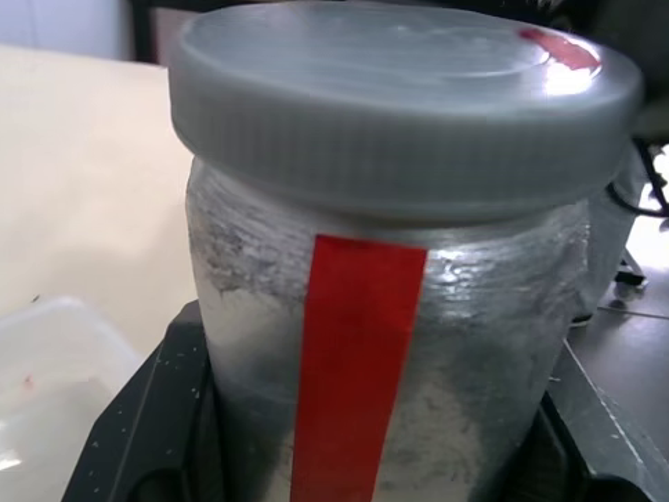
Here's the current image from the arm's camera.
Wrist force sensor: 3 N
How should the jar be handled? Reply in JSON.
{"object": "jar", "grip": "around the sides", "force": "gentle but firm", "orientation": "keep upright"}

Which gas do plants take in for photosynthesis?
Carbon dioxide

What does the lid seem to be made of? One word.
Plastic

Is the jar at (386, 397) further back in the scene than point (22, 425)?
no

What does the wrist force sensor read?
The wrist force sensor reads 3 N.

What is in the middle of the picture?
It is a jar with a screw-on lid.

